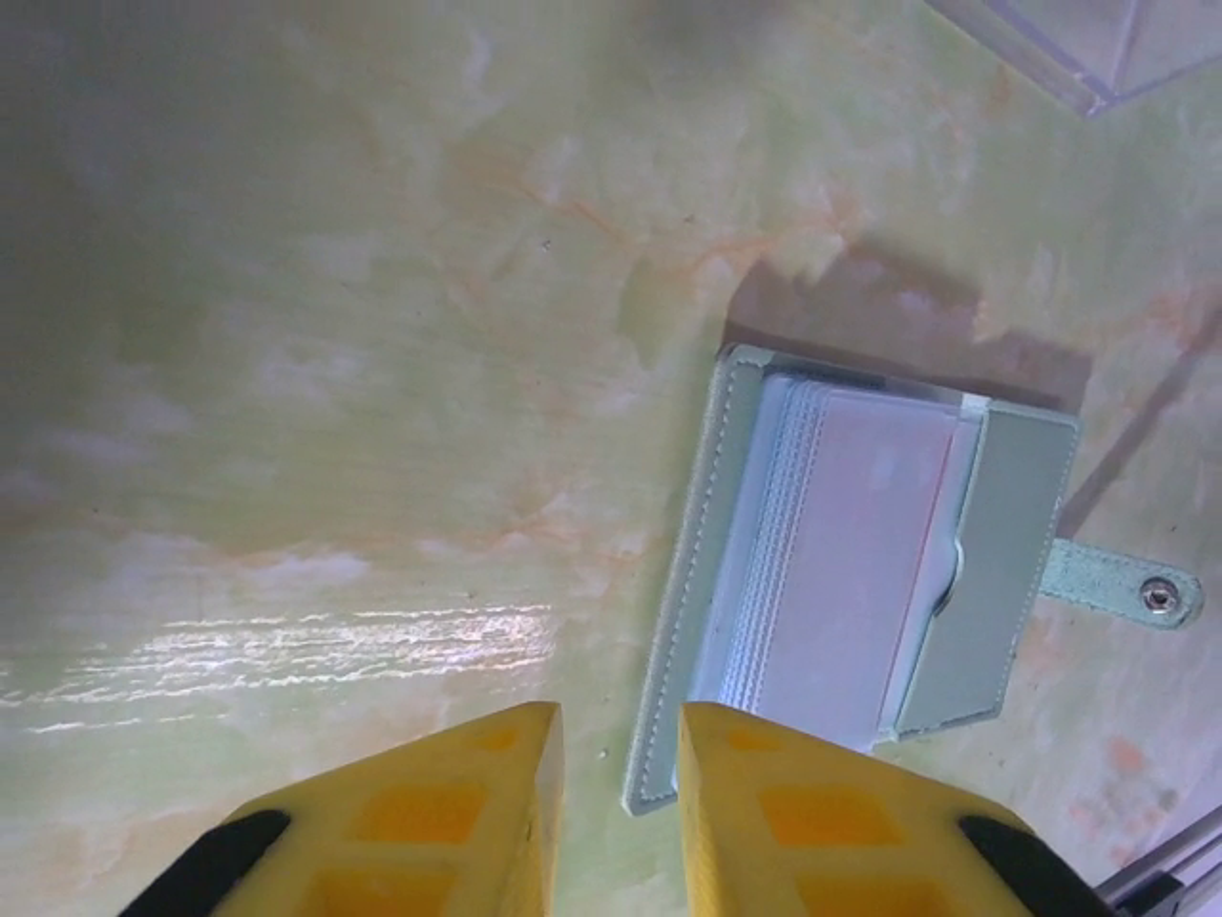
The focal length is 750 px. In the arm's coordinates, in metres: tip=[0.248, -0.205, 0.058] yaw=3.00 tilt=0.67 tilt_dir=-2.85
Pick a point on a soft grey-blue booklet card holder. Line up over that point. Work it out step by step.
Soft grey-blue booklet card holder: pixel (867, 549)
Going straight down, the gripper lands at: (464, 571)
Gap right in the image ≈ 0.096 m
Gap up in the image ≈ -0.012 m, after correcting for the viewing angle (in raw pixels, the point is above the landing spot)
Image right, in the arm's axes = (cos(yaw), sin(yaw)) = (cos(3.00), sin(3.00)) = (-0.990, 0.141)
Image up, in the arm's axes = (-sin(yaw), cos(yaw)) = (-0.141, -0.990)
Move = gap right × image right + gap up × image up = 0.096 × (-0.990, 0.141) + (-0.012) × (-0.141, -0.990) = (-0.093, 0.025) m
Target = tip + move = (0.248, -0.205) + (-0.093, 0.025) = (0.155, -0.180) m
Length of the move = √((-0.093)² + 0.025²) = 0.096 m
Lined up before moving (within 0.02 m)? 0.096 ≥ 0.02, so no
